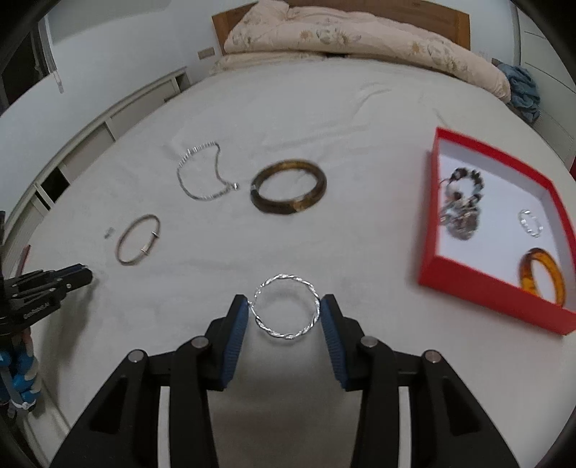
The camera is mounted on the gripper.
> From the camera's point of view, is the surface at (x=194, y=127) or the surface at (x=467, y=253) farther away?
The surface at (x=194, y=127).
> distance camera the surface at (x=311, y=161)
23.4 cm.
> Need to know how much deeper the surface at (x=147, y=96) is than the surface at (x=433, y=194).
98.2 cm.
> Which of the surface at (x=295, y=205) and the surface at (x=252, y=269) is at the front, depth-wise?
The surface at (x=252, y=269).
